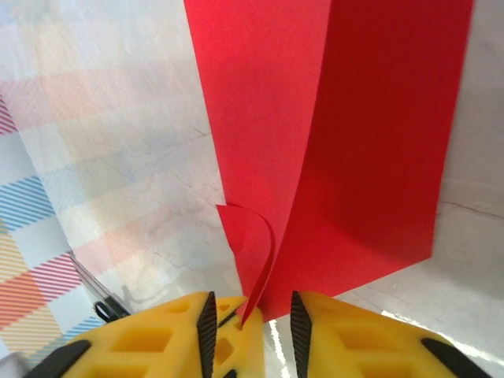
What is the separation between the fingertips and the red paper at 347,209? Measure in m. Just the number.

0.045

